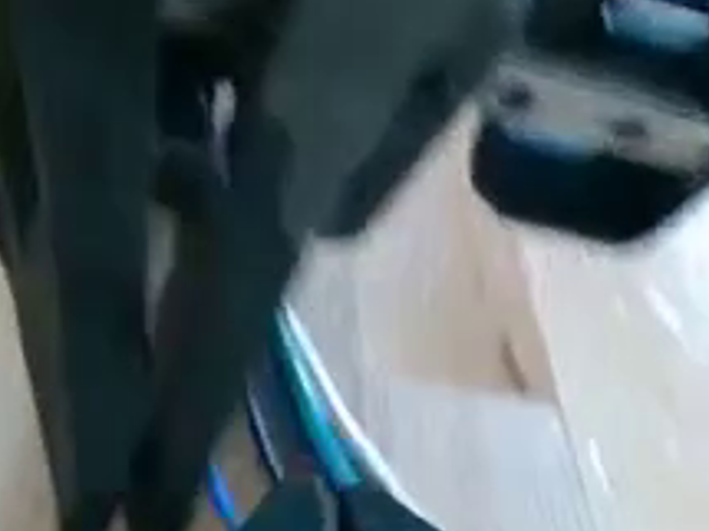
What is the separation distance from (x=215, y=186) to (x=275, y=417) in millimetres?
87

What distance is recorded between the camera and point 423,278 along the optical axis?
0.255 metres

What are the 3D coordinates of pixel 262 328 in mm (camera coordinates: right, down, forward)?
(-11, 7, 123)

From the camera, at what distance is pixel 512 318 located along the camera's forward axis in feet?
0.828

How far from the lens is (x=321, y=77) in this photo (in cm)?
13.2

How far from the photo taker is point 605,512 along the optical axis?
0.209 meters

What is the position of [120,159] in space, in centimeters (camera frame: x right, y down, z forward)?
(-2.7, -1.2, 12.0)

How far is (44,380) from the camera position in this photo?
118 millimetres

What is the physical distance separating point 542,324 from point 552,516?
0.059 metres

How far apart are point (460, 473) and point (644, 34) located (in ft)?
0.285

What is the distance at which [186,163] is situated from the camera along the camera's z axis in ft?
0.465

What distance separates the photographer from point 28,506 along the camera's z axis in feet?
0.566

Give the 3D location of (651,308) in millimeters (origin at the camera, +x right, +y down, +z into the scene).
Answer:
(71, 11, 270)

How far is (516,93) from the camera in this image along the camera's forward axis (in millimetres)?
170

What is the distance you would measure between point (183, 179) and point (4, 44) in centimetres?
2.8

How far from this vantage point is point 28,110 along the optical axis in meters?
0.118
